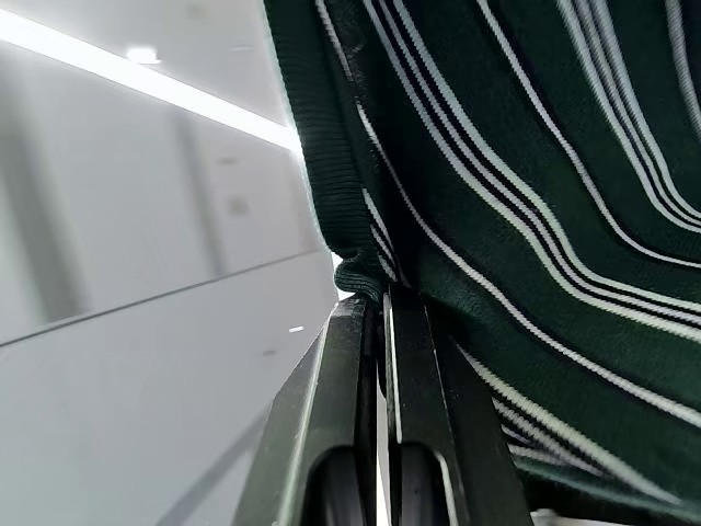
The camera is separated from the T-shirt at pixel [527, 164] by 0.103 m.
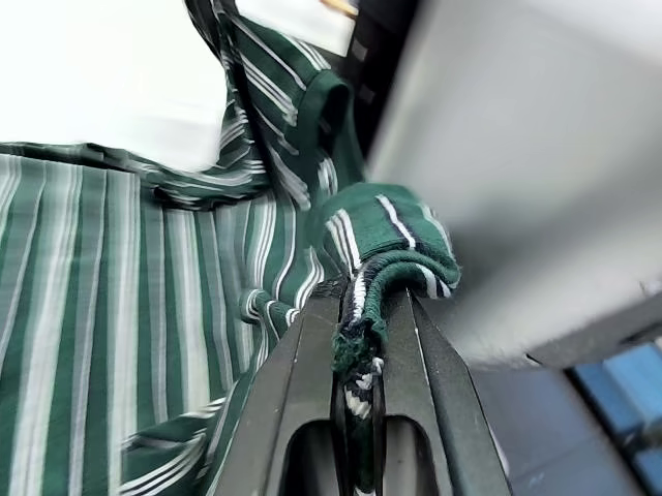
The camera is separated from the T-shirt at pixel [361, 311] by 0.069 m.
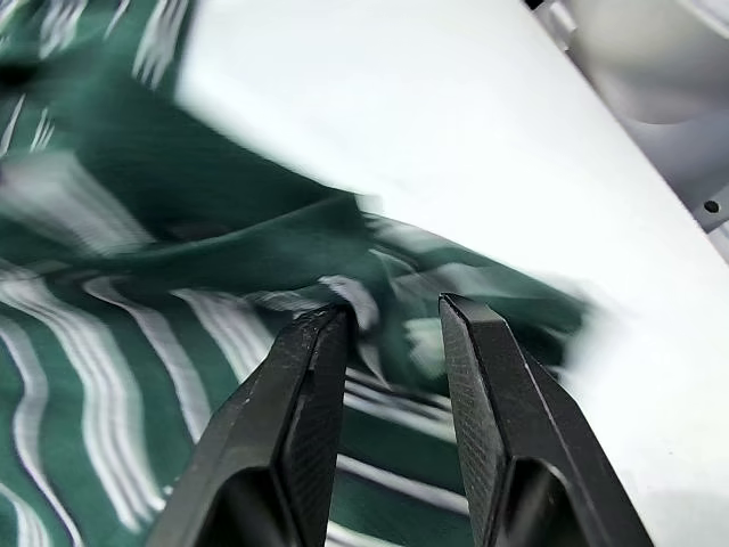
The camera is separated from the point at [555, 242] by 0.143 m.
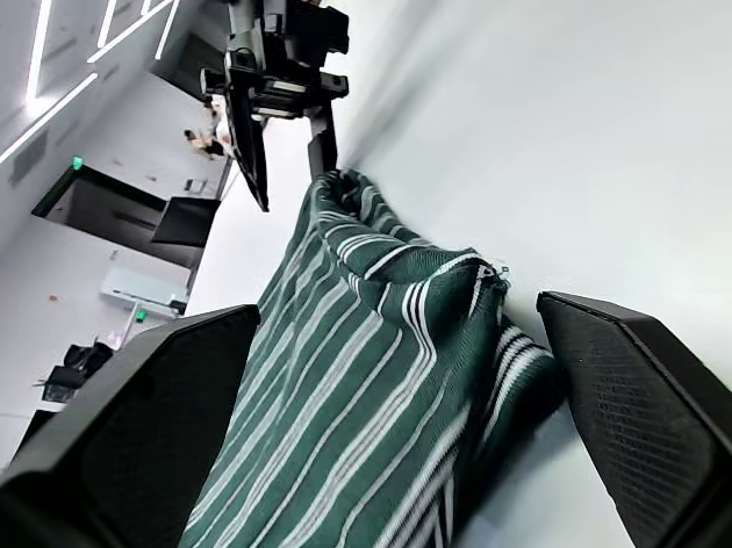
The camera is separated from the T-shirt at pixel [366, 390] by 0.149 m.
